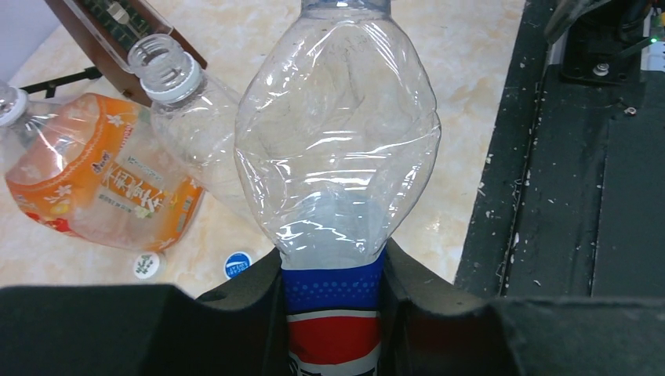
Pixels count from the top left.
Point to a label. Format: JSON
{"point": [333, 290]}
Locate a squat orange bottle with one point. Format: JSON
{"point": [102, 188]}
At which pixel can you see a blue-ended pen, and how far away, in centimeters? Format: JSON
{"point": null, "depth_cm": null}
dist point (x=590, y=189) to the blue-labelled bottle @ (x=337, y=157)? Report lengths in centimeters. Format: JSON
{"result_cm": 31.3}
